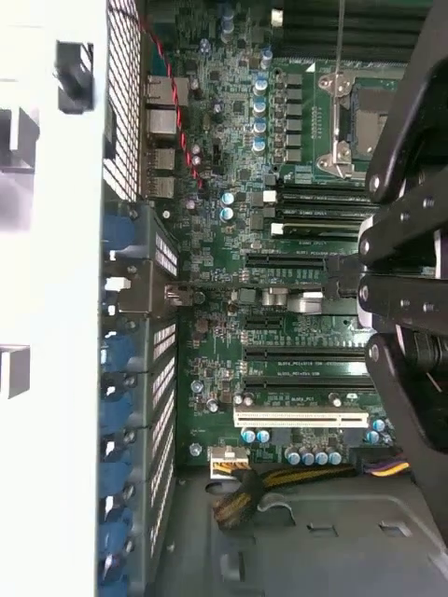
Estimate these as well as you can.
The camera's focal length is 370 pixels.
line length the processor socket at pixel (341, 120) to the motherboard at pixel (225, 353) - 7 inches
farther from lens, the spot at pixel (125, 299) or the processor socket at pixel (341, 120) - the processor socket at pixel (341, 120)
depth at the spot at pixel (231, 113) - 10 inches
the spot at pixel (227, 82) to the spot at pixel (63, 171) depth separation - 6 inches
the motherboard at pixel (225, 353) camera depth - 10 inches
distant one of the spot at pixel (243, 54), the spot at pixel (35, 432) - the spot at pixel (243, 54)
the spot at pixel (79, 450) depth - 4 inches
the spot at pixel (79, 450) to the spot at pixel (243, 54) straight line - 10 inches
